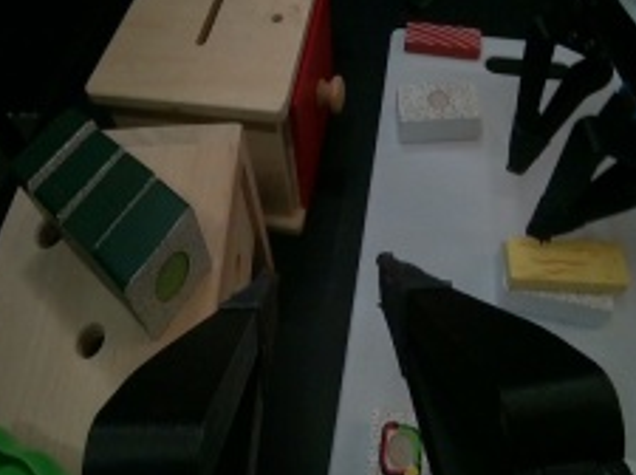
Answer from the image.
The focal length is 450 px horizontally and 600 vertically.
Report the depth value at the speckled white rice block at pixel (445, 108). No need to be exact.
15 inches
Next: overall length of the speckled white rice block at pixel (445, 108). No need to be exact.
3 inches
